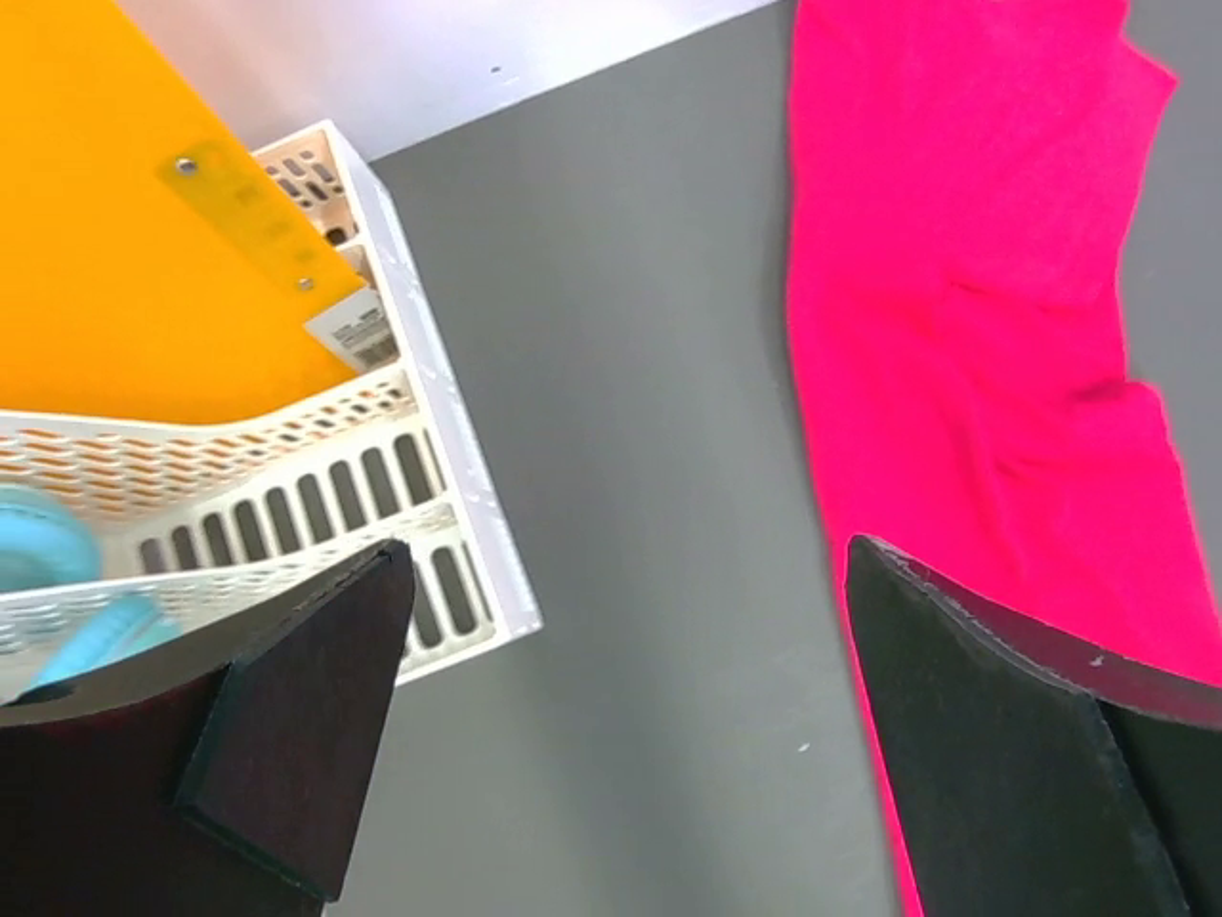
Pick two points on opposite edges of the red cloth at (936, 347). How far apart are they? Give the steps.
True size ≈ 20.2 cm
Opposite edges: (794, 360), (1121, 332)
Apparent size = √((1121 - 794)² + (360 - 332)²) = 328 px
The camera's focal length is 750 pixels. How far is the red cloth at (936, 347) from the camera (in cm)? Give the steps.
Depth = focal length · true size / apparent size = 750 · 20.2 / 328 = 46.2 cm
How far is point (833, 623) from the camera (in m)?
0.457
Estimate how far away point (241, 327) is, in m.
0.395
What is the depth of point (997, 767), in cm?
8.8
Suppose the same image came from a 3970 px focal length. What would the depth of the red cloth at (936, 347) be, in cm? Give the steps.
Depth = focal length · true size / apparent size = 3970 · 20.2 / 328 = 244.5 cm
